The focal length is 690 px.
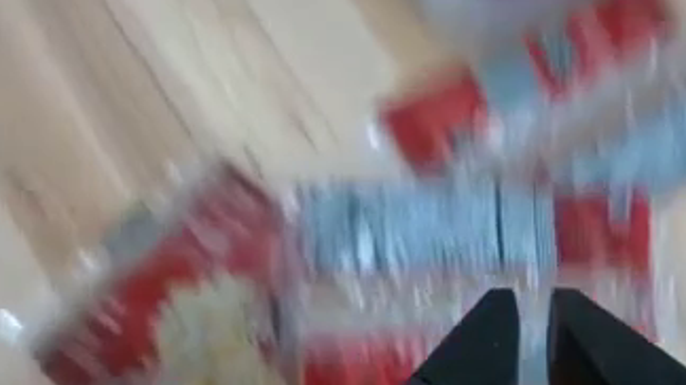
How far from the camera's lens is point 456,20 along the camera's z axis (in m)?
0.34

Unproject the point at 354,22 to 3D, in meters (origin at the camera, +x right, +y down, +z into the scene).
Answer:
(0.007, -0.084, 0.341)

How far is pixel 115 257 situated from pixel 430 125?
0.15 meters

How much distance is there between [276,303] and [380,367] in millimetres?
51

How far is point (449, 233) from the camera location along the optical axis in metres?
0.30

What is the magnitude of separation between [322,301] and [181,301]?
5.9 centimetres

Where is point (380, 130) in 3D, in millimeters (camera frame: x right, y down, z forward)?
(19, -29, 326)

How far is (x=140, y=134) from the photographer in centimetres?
31.9

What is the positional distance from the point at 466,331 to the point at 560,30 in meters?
0.29

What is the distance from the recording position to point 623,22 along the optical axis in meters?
0.35

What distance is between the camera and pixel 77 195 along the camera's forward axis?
0.31 metres

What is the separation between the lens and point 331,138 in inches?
12.72

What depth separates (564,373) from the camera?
0.299 ft

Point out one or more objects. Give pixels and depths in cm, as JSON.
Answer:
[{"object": "small packet", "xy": [418, 231], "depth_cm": 30.0}]

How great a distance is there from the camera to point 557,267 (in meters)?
0.30
